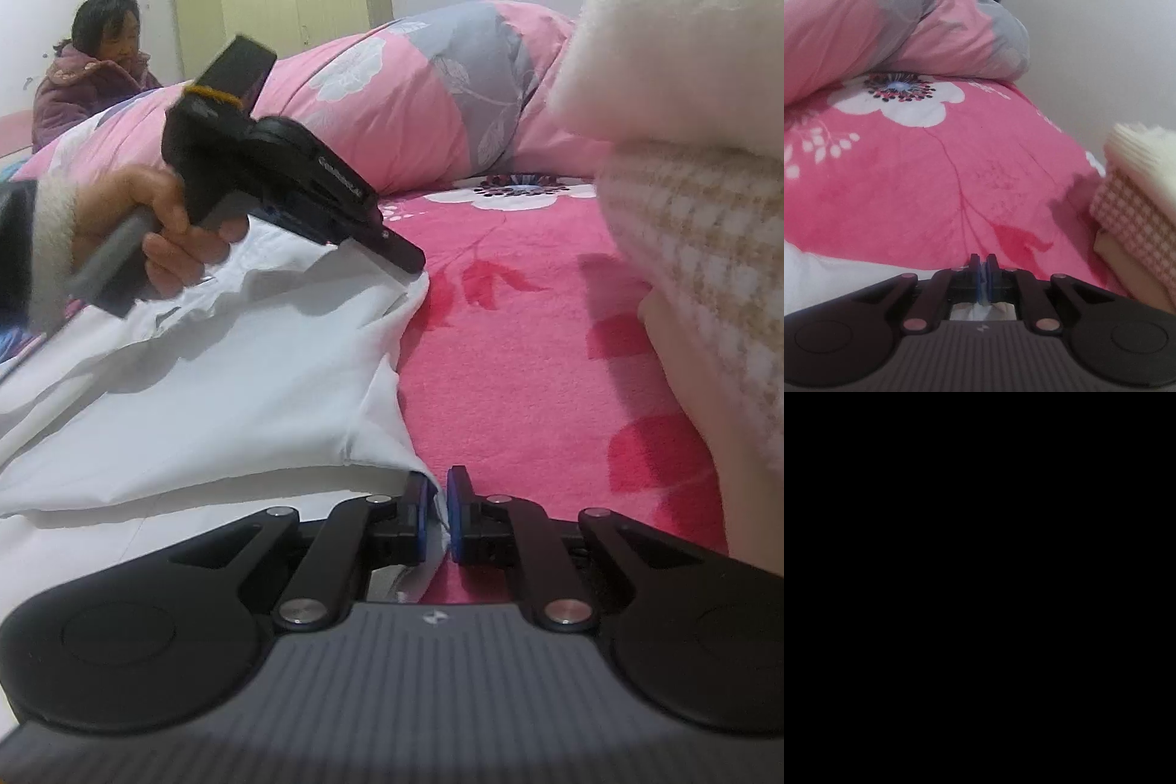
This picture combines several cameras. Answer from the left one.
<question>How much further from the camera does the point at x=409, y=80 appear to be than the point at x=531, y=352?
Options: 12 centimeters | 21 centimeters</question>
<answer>21 centimeters</answer>
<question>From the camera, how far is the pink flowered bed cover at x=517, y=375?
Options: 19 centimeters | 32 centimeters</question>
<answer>19 centimeters</answer>
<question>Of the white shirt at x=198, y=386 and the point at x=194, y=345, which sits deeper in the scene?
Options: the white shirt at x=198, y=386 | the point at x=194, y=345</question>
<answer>the point at x=194, y=345</answer>
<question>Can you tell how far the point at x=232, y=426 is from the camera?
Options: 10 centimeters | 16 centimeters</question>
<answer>16 centimeters</answer>
